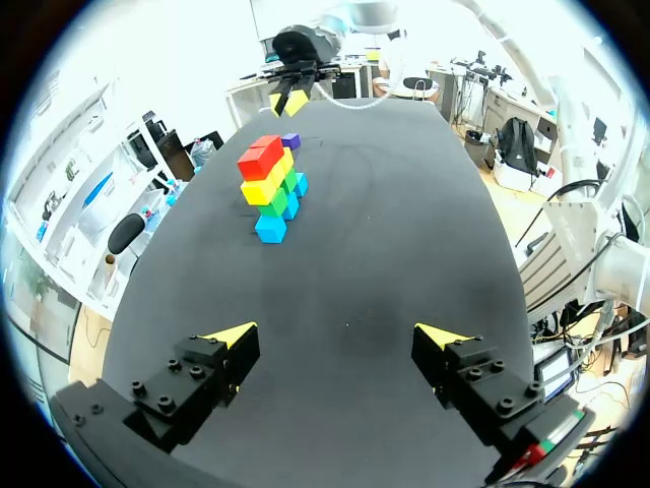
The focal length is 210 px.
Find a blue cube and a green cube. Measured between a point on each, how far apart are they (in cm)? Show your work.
Blue cube: at (269, 228), depth: about 27.1 cm
Green cube: at (276, 207), depth: about 26.8 cm
Offset across the image: about 2.8 cm
Depth offset = 27.1 - 26.8 = 0.3 cm
Straight-line distance = sqrt(offset across the image^2 + depth offset^2) = sqrt(2.8^2 + 0.3^2) = 2.8 cm
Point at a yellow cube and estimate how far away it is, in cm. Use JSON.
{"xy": [287, 160], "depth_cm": 28.0}
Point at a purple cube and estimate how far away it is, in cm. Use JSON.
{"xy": [291, 139], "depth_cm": 42.9}
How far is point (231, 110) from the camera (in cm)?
229.3
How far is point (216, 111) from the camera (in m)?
2.09
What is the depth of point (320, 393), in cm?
17.6
